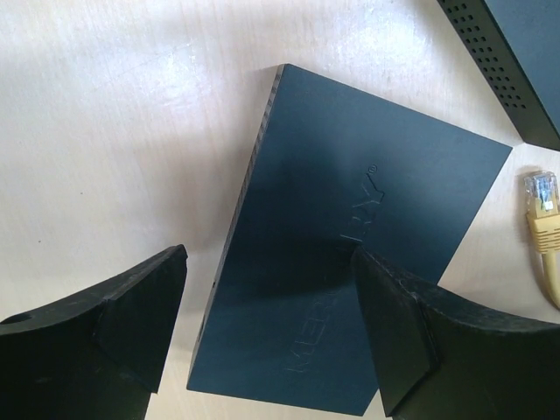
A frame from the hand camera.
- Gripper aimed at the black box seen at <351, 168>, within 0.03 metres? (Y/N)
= N
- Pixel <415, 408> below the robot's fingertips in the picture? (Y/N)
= Y
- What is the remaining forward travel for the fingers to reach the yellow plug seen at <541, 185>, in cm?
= 3.8
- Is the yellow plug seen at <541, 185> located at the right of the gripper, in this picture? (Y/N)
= Y
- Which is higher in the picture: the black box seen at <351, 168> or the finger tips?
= the black box seen at <351, 168>
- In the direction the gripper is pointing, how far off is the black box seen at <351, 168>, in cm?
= 1.6
